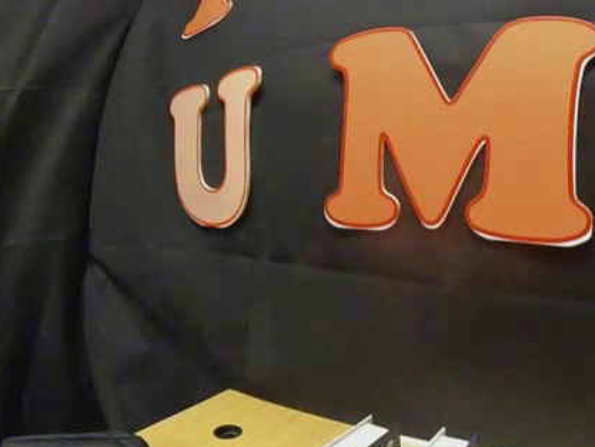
Taking depth into account, what's the distance between the spot at column 547, row 129 and the spot at column 287, row 423?

68.8 cm

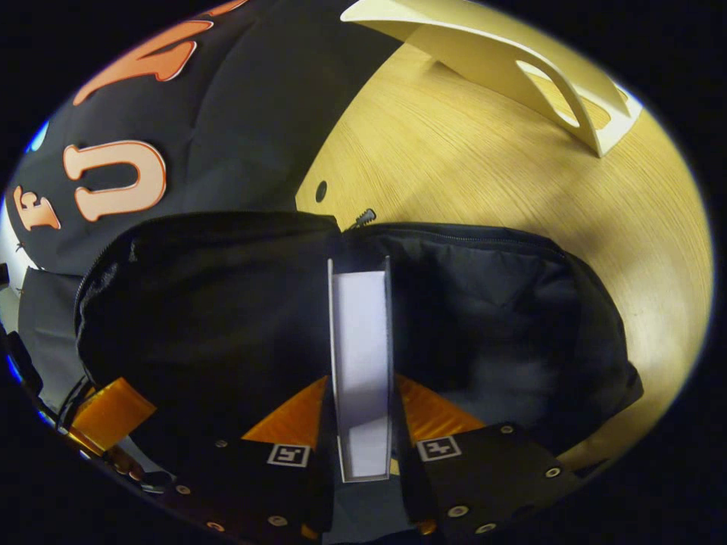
Taking depth into account, what's the distance between the spot at column 422, row 272 and the spot at column 260, row 168?

50.7 cm

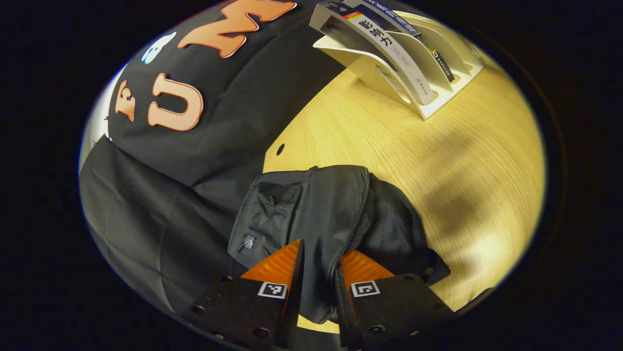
Taking depth into account, what's the distance between the spot at column 197, row 153 and the spot at column 434, row 167?

91.0 cm

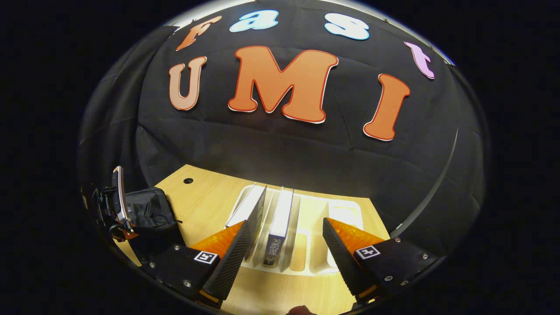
Taking depth into account, what's the distance between the spot at column 333, row 228 and the spot at column 354, row 177?

53.6 cm

